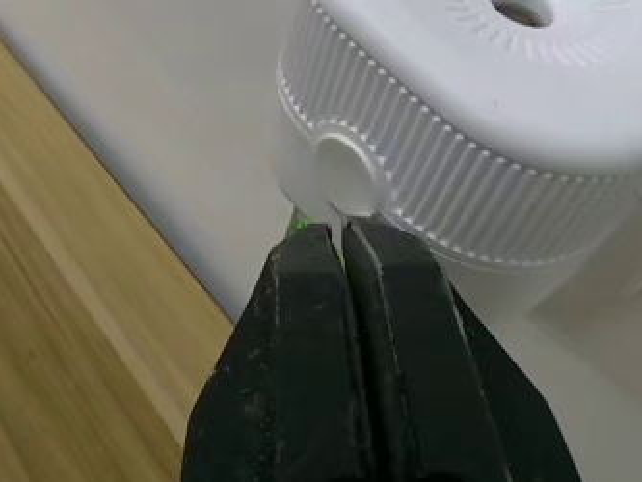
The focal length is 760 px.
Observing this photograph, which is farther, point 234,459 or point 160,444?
point 160,444

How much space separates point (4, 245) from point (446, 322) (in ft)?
1.143

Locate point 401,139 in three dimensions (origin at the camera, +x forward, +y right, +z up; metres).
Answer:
(0.091, 0.010, 0.012)

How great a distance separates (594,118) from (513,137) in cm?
1.0

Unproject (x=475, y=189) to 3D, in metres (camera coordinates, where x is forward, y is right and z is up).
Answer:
(0.091, 0.018, 0.006)

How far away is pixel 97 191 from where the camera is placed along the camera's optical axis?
0.412 metres

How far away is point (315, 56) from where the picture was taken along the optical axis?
0.096 m

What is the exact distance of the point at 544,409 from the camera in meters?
0.069

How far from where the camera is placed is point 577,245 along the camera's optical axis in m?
0.100

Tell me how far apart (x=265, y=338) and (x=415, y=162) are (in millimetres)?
32

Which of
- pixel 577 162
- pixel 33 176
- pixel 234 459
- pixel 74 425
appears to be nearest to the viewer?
pixel 234 459

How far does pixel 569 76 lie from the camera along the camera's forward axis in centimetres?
9.1

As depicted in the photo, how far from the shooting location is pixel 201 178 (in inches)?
13.68

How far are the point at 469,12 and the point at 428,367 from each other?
4.9 centimetres

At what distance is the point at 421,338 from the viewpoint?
0.070 metres

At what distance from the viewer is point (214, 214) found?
35.3 centimetres

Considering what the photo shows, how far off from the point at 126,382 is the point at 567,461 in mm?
300

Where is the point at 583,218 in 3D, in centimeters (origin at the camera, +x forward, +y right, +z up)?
(9.4, 3.2, 0.3)

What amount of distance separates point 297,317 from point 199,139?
0.884ft

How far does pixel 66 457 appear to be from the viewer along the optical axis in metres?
0.315

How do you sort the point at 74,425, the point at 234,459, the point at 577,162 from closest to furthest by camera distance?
the point at 234,459
the point at 577,162
the point at 74,425

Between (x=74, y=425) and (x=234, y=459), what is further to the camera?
(x=74, y=425)

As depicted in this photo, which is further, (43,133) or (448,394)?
(43,133)
